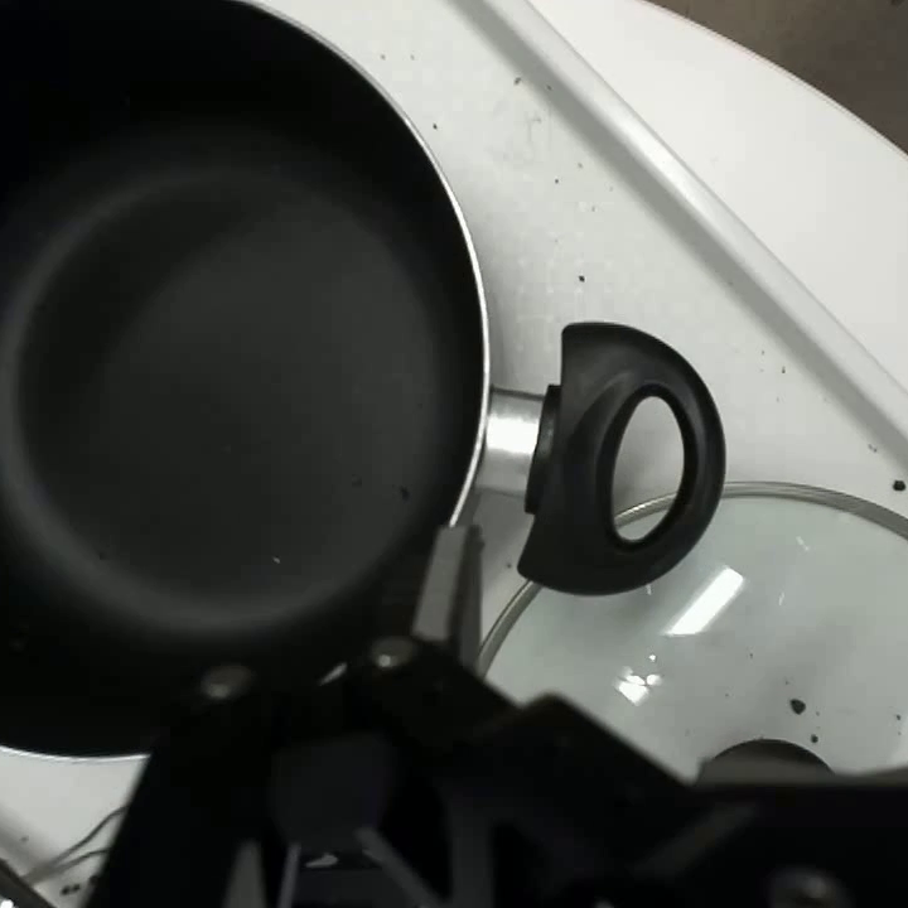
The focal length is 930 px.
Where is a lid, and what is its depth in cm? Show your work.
Pixel: (831, 605)
Endpoints: (770, 738), (780, 497)
Span in pixels = √((780 − 770)² + (738 − 497)²) = 241 px
True span ≈ 9.9 cm
Depth = focal length × true span ÷ span in pixels = 930 × 9.9 ÷ 241 = 38.2 cm
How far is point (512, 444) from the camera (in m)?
0.28
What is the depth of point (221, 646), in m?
0.38
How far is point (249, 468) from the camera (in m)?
0.40
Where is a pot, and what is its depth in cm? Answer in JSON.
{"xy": [226, 378], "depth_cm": 40.0}
